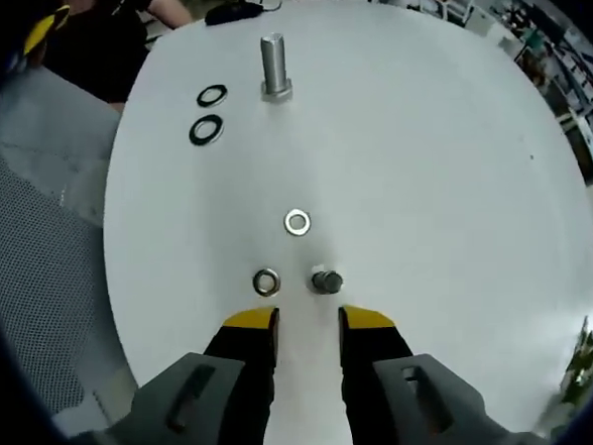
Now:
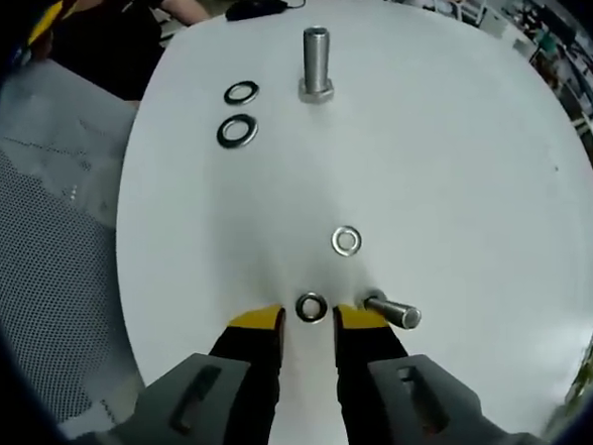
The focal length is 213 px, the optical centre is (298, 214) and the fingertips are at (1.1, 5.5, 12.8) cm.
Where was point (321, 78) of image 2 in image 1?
[279, 79]
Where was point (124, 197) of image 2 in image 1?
[111, 196]
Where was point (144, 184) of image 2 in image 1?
[128, 181]
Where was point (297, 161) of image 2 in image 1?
[256, 155]
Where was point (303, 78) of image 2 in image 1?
[264, 79]
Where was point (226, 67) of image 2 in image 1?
[201, 70]
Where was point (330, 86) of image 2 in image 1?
[289, 86]
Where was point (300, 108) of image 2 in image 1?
[262, 108]
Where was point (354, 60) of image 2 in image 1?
[318, 60]
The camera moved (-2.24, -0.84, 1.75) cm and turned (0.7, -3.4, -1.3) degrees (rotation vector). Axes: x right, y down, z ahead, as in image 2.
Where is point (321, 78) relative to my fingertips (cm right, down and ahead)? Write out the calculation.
Same point in image 1: (279, 79)
Lens distortion: too large to triangulate
Depth by eye ≈ 14.6 cm
Right of the camera ≈ 1.8 cm
Down from the camera ≈ -11.0 cm
Offset = (right, down, depth) - fingertips = (1.8, -11.0, 14.6) - (1.1, 5.5, 12.8) = (0.7, -16.5, 1.8) cm
If I closed now, would that point be between the fingertips? no
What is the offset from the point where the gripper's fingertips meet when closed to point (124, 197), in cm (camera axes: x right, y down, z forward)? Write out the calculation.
Same point in image 1: (111, 196)
Lens distortion: too large to triangulate
Depth by eye ≈ 15.9 cm
Right of the camera ≈ -17.3 cm
Down from the camera ≈ -1.7 cm
Offset = (right, down, depth) - fingertips = (-17.3, -1.7, 15.9) - (1.1, 5.5, 12.8) = (-18.4, -7.2, 3.1) cm
If I closed now, would that point be between the fingertips? no
